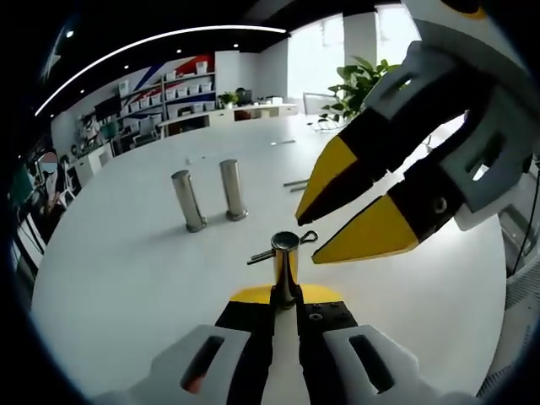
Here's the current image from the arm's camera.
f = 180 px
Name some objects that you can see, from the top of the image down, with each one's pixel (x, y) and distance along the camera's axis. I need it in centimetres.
- white storage bin: [201, 67]; 335.8 cm
- white storage bin: [171, 75]; 303.6 cm
- green potted plant: [359, 78]; 56.4 cm
- white storage bin: [181, 91]; 334.7 cm
- white storage bin: [170, 94]; 321.1 cm
- green potted plant: [228, 99]; 260.2 cm
- white storage bin: [209, 105]; 392.9 cm
- white storage bin: [197, 107]; 377.8 cm
- white cabinet: [283, 110]; 293.3 cm
- white cabinet: [218, 117]; 233.6 cm

